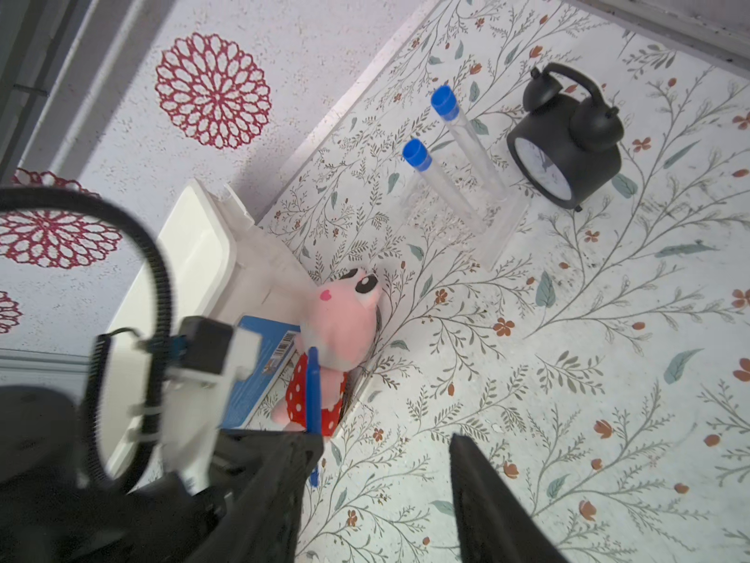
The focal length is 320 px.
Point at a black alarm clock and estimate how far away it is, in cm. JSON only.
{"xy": [563, 141], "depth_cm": 23.8}
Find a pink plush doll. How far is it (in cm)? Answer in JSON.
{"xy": [338, 325], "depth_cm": 33.6}
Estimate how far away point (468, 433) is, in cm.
30.2
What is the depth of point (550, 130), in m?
0.243
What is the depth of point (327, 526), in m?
0.365
